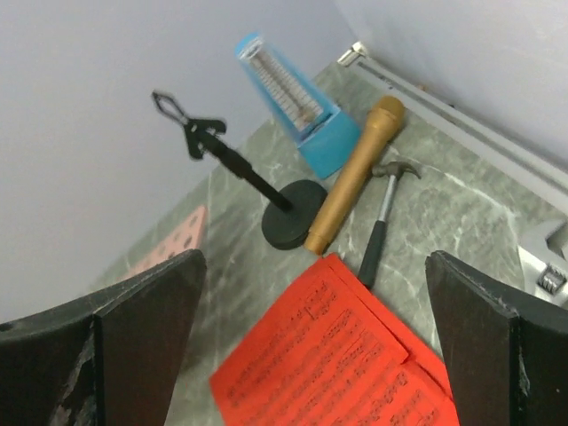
forward fingertip travel left to the red sheet located at <328, 366>: 5.2 centimetres
L/R of the microphone stand located at <297, 201> w.r.t. gripper: left
gripper advance to level with the microphone stand located at <297, 201>: 27.5 centimetres
jaw tip to the blue metronome located at <320, 128> distance: 39.2 centimetres
